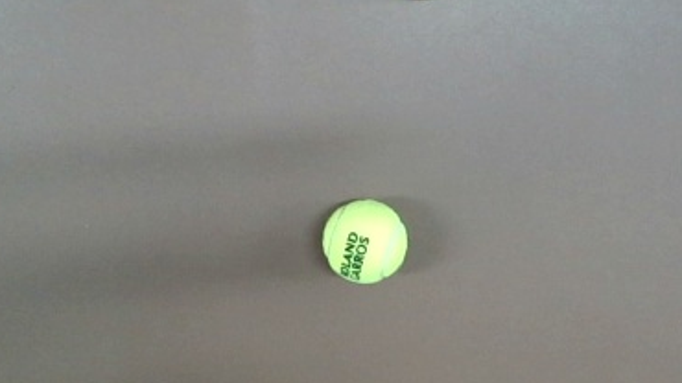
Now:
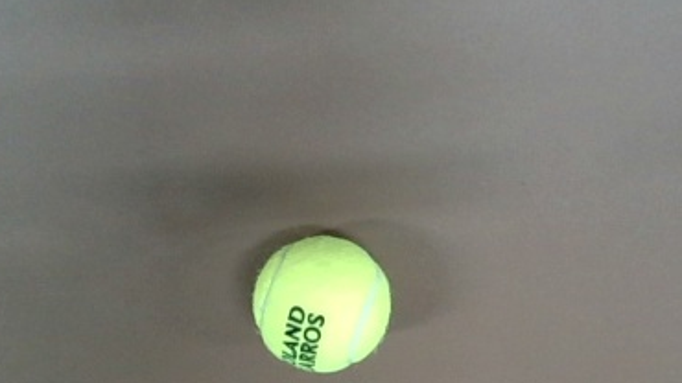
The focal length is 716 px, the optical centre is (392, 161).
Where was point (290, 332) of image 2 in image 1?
[347, 248]
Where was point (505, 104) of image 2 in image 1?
[478, 125]
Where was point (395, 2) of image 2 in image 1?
[415, 63]
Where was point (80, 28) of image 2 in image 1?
[231, 71]
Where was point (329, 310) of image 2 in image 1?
[370, 236]
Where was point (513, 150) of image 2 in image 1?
[482, 154]
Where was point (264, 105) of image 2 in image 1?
[335, 121]
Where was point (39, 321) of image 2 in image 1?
[177, 258]
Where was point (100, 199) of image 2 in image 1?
[228, 177]
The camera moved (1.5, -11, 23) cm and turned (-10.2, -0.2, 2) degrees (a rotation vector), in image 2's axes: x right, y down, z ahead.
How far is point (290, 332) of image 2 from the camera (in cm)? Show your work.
Match in image 1: (347, 248)
Lens distortion: small
Corrected for the turn = (347, 248) rotated by (10.2, 0.2, -2) degrees = (351, 122)
Disparity in y = 122 − 332 = -210 px
Pixels from centre = 122 − 161 = -39 px
Depth = (focal length × move down − pixels from centre × move ahead) ÷ disparity = (716 × (-11) − (-39) × 23) ÷ (-210) = (-7876 − (-897)) ÷ (-210) = -6979 ÷ (-210) = 33.2 cm
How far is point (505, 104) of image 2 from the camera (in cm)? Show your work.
Match in image 1: (478, 125)
Lens distortion: small
Corrected for the turn = (478, 125) rotated by (10.2, 0.2, -2) degrees = (479, -8)
Disparity in y = -8 − 104 = -112 px
Pixels from centre = -8 − 161 = -169 px
Depth = (focal length × move down − pixels from centre × move ahead) ÷ disparity = (716 × (-11) − (-169) × 23) ÷ (-112) = (-7876 − (-3887)) ÷ (-112) = -3989 ÷ (-112) = 35.6 cm
